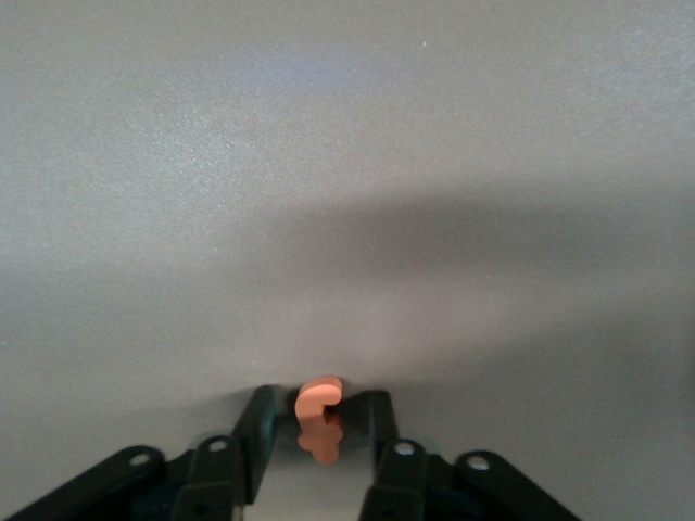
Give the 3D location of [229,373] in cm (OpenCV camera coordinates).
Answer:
(-4.5, 4.1, 15.5)

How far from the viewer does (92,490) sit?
98 millimetres

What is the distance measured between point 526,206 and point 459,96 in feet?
0.141

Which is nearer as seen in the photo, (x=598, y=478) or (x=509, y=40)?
(x=509, y=40)

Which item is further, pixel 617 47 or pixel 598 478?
pixel 598 478

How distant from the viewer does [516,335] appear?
148 mm

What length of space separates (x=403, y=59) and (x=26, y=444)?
20.2 cm

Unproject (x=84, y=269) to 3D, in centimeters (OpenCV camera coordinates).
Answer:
(-9.7, 0.3, 15.2)

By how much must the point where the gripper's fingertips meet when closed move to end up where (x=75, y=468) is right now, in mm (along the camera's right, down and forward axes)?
(-98, 22, 1)

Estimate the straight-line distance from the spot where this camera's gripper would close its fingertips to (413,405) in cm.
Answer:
3.6

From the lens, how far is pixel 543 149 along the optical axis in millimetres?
138

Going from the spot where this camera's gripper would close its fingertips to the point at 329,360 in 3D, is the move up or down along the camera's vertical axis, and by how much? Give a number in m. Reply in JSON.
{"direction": "up", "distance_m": 0.024}

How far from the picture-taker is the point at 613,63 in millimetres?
133

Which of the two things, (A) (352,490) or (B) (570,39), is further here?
(A) (352,490)

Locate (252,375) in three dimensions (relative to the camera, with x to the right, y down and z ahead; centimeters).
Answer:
(-3.6, 4.2, 15.5)

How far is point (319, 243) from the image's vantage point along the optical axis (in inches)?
5.77

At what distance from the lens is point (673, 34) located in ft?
0.430

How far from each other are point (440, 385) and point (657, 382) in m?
0.077

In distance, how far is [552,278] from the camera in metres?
0.145

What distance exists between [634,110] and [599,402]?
10.1cm

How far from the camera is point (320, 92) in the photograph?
13.9 centimetres

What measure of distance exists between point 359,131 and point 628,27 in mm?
90

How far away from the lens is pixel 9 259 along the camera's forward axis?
0.153 metres

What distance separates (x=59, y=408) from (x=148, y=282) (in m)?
0.064

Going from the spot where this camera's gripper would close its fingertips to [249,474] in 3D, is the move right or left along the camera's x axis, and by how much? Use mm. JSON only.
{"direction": "left", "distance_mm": 20}
